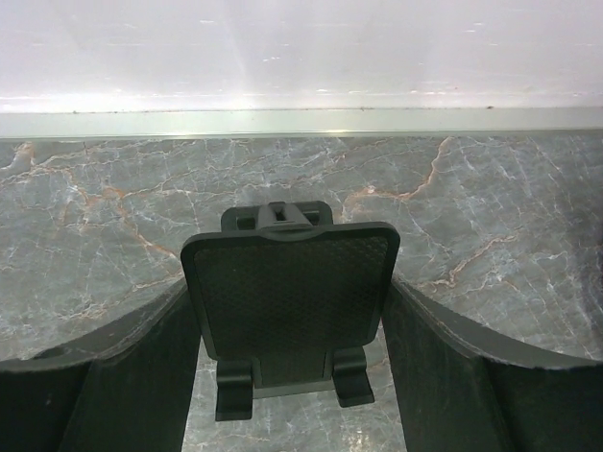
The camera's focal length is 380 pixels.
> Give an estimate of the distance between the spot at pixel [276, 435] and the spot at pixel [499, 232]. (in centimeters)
Roughly 20.0 centimeters in a straight line.
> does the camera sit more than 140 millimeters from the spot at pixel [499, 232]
yep
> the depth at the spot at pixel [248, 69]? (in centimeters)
26.0 centimeters, roughly.
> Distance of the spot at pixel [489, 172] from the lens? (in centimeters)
I'd estimate 28.0 centimeters.
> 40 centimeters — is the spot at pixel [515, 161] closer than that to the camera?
yep
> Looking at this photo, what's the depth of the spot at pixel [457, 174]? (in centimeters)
It's roughly 27.7 centimeters from the lens.
